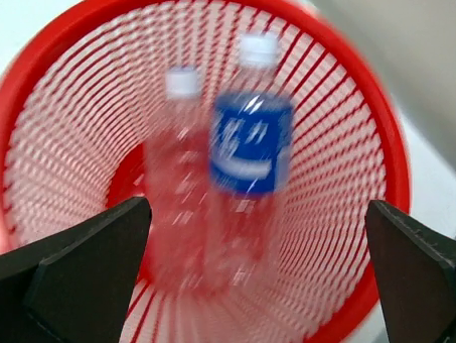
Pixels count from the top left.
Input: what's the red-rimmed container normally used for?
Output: It's normally used for holding trash or loose items.
Input: Tell me the sideways offset of the bin at pixel (387, 154) relative to the end effector. Use a full sentence.
Output: The left-right offset of the bin at pixel (387, 154) with respect to the end effector is 8.9 centimetres to the right.
Input: Along the line the hand is pointing, how far ahead of the fingertips does the bin at pixel (387, 154) lie? Use a full sentence.
Output: Measured along the approach axis, the fingertips are short of the bin at pixel (387, 154) by 10.5 centimetres.
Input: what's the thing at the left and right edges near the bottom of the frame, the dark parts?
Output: Those are the black fingers of the gripper.
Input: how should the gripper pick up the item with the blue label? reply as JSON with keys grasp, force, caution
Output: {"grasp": "close the jaws around the sides of the body", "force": "light to moderate", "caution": "thin plastic can dent if squeezed too hard"}
